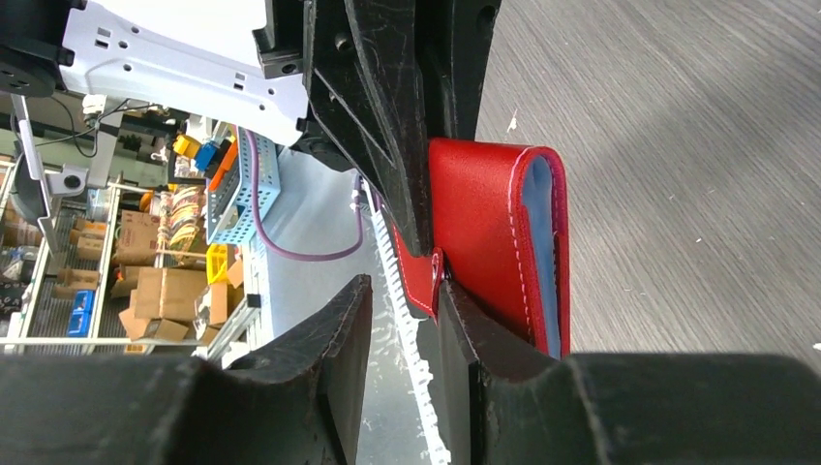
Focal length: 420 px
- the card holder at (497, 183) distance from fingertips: 5.9 cm
